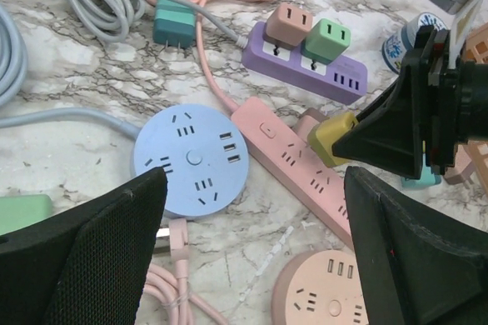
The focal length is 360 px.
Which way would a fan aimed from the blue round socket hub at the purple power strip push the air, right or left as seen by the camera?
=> right
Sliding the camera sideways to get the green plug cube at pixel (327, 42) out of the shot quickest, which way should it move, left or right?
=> left
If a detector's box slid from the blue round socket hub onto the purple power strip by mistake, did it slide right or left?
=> right
